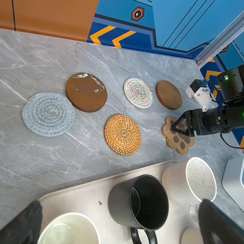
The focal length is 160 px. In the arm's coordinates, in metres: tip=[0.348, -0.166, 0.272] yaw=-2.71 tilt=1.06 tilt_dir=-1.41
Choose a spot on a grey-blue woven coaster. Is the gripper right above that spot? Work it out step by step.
Grey-blue woven coaster: pixel (48, 113)
Spot straight below the gripper: (68, 216)
Error right in the image ≈ -0.055 m
Error up in the image ≈ 0.187 m
Image right, in the arm's axes = (cos(yaw), sin(yaw)) = (cos(-2.71), sin(-2.71)) = (-0.908, -0.418)
Image up, in the arm's axes = (-sin(yaw), cos(yaw)) = (0.418, -0.908)
Move = error right · image right + error up · image up = -0.055 · (-0.908, -0.418) + 0.187 · (0.418, -0.908) = (0.128, -0.147) m
Target = tip + move = (0.348, -0.166) + (0.128, -0.147) = (0.476, -0.313) m
Distance to move = √(0.128² + (-0.147)²) = 0.195 m
Lined up (within 0.02 m)? 0.195 ≥ 0.02, so no
